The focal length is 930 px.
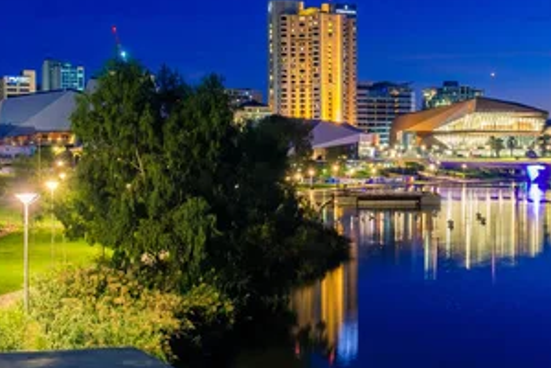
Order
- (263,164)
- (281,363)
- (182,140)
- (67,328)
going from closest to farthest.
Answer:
1. (67,328)
2. (281,363)
3. (182,140)
4. (263,164)

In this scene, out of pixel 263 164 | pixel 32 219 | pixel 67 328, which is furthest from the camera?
pixel 32 219

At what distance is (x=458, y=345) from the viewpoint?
24716mm

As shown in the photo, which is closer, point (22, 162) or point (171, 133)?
point (171, 133)

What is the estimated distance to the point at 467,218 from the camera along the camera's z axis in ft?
205

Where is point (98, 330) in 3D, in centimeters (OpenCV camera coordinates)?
(-370, 306, 1983)

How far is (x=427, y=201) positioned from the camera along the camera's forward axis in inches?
2834

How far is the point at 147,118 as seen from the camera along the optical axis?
27727mm

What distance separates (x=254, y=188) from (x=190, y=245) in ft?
22.2

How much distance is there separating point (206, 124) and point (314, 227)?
17.1 m

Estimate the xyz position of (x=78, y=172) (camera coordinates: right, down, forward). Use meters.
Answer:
(-5.88, -0.36, 28.31)

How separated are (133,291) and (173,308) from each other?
1440mm

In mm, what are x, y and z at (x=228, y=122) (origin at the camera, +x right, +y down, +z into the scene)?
(-1455, -1933, 29280)

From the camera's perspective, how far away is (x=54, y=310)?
2104 centimetres

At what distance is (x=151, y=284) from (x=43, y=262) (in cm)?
612

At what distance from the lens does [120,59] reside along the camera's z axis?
29.2 m

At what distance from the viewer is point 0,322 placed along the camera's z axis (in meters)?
19.2

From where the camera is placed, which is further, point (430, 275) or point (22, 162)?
point (22, 162)

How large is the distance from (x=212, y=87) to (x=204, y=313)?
7459 millimetres

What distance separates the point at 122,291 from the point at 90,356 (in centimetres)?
2195

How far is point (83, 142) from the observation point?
2880 cm

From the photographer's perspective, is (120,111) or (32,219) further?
(32,219)

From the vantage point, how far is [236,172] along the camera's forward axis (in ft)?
98.1
